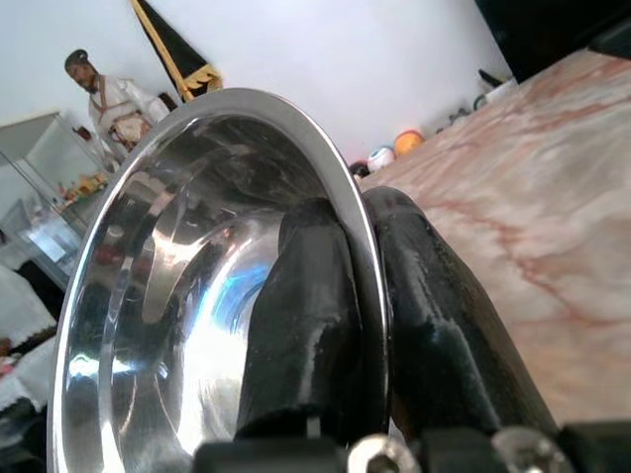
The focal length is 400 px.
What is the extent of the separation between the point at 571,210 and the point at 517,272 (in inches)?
3.06

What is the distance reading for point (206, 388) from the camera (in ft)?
0.511

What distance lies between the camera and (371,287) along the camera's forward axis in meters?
0.067

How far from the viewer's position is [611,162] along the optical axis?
35.4 cm

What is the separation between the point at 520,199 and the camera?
0.406 m

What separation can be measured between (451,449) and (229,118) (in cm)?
9.6

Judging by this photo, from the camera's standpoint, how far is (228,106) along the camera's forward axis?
110mm

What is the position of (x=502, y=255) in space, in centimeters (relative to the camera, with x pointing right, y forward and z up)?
(16.1, 34.5, -1.7)

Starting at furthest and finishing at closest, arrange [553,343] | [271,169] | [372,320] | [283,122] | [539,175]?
1. [539,175]
2. [553,343]
3. [271,169]
4. [283,122]
5. [372,320]

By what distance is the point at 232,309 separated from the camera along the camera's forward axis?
0.518 ft

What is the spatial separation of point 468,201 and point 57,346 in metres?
0.449

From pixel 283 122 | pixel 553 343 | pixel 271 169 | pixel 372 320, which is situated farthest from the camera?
pixel 553 343

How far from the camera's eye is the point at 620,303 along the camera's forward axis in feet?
0.748

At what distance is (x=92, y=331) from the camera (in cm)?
15.8

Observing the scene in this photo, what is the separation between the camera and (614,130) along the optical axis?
1.304 feet

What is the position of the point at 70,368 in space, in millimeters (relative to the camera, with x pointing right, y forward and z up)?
(-94, 152, -51)

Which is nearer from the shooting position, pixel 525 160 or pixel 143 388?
pixel 143 388

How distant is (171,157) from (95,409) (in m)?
0.100

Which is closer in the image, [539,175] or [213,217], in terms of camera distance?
[213,217]

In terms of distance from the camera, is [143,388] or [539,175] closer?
[143,388]

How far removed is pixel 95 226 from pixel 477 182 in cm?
47.8

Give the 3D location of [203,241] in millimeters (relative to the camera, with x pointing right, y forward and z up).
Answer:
(-45, 161, -2)

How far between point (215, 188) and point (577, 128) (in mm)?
472
